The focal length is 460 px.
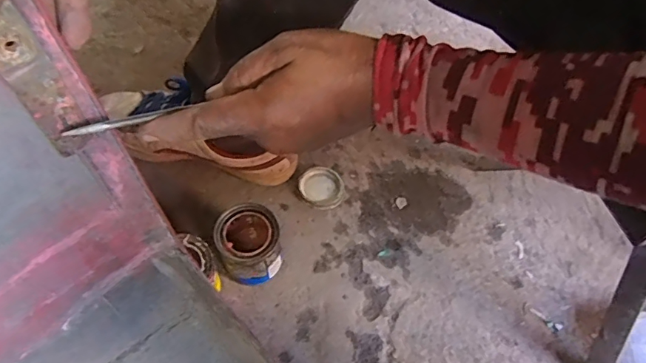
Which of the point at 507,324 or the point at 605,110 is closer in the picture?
the point at 605,110

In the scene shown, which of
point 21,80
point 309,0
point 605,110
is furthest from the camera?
point 309,0

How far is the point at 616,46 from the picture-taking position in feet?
1.01

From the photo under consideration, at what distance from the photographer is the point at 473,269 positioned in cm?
59.2

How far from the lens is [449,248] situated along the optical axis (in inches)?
23.84

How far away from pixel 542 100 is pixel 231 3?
285 mm

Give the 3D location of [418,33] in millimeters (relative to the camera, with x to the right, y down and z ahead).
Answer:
(162, -253, 822)

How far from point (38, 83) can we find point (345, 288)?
403 millimetres

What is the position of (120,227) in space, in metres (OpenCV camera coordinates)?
(-0.165, 0.037, 0.369)

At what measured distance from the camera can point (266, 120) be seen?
0.28 meters

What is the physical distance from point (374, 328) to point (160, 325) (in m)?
0.24

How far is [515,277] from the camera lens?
59.3 centimetres

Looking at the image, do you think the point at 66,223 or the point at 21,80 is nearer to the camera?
the point at 21,80

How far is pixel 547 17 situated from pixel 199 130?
0.24m

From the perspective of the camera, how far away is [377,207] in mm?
628

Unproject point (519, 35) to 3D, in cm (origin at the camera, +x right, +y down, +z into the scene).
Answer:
(13.0, -9.7, 32.2)

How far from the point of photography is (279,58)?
28.1 centimetres

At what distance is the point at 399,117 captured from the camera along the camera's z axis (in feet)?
0.95

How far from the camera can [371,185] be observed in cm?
64.4

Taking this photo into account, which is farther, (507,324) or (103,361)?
(507,324)

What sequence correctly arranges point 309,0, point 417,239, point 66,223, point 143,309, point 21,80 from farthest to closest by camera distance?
point 417,239, point 143,309, point 309,0, point 66,223, point 21,80

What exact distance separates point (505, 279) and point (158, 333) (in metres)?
0.42

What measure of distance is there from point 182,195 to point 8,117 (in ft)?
1.11
